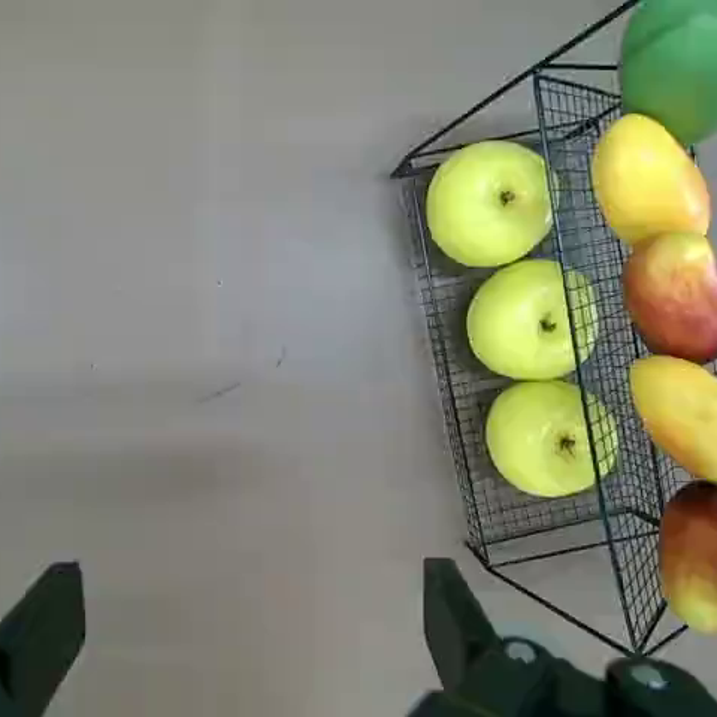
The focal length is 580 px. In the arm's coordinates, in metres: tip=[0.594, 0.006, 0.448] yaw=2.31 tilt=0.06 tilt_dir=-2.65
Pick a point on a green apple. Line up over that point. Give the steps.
Green apple: pixel (538, 444)
Spot straight below the gripper: (277, 391)
Error right in the image ~ 0.230 m
Error up in the image ~ -0.040 m
Image right, in the arm's axes = (cos(yaw), sin(yaw)) = (cos(2.31), sin(2.31)) = (-0.674, 0.739)
Image up, in the arm's axes = (-sin(yaw), cos(yaw)) = (-0.739, -0.674)
Move = error right * image right + error up * image up = 0.230 * (-0.674, 0.739) + (-0.040) * (-0.739, -0.674) = (-0.125, 0.197) m
New position = tip + move = (0.594, 0.006) + (-0.125, 0.197) = (0.469, 0.203) m
Distance to move = sqrt((-0.125)**2 + 0.197**2) = 0.233 m
Lined up before the move (within 0.02 m)? 0.233 >= 0.02, so no
